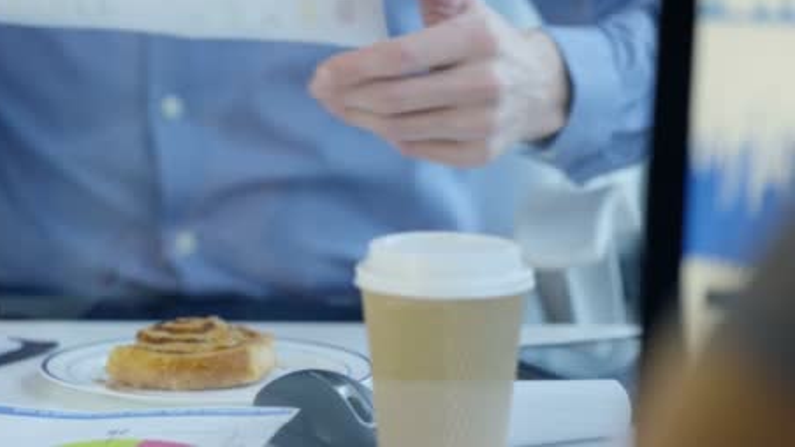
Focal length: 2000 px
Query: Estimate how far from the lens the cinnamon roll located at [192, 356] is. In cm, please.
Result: Approximately 120.8 centimetres
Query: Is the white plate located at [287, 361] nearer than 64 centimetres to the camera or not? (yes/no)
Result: No
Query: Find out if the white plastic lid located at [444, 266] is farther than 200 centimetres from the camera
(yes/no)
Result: No
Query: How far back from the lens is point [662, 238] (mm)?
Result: Approximately 893 millimetres
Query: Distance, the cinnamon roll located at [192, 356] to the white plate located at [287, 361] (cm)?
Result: Approximately 8.5 centimetres
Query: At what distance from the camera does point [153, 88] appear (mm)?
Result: Approximately 1669 millimetres
